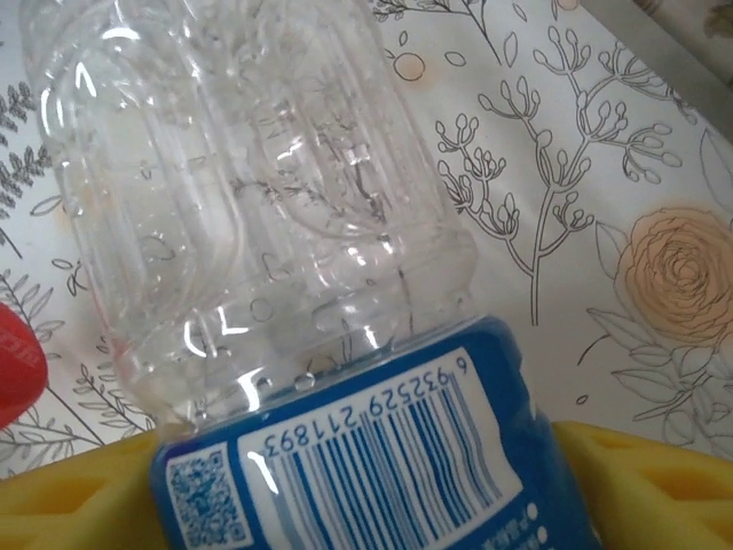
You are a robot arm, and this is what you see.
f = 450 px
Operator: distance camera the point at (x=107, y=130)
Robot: about 12.1 cm
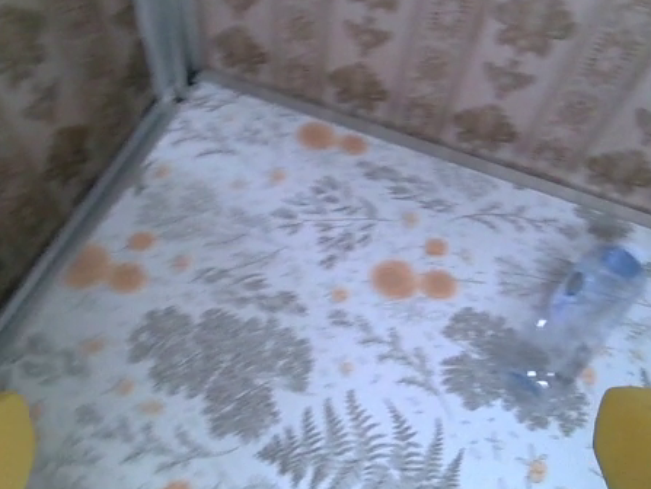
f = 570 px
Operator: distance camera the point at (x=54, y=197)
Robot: about 55.2 cm
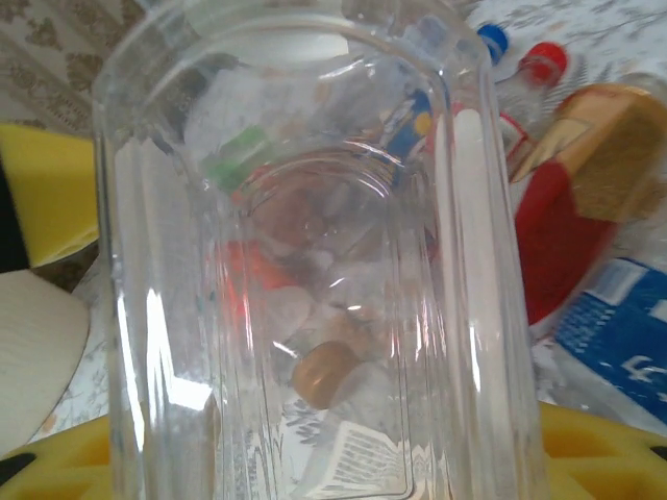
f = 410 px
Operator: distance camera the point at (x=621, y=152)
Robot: about 19.9 cm
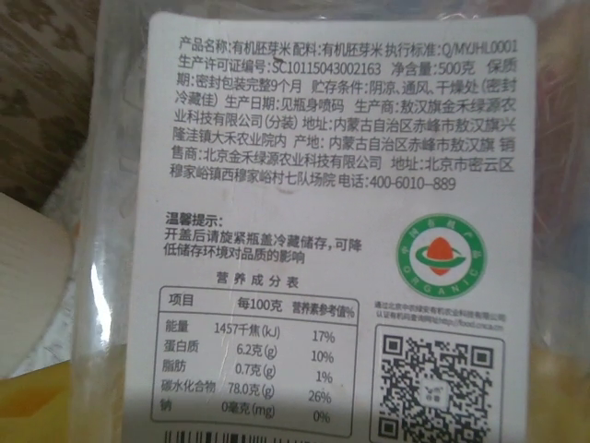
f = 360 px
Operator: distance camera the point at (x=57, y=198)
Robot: about 54.2 cm
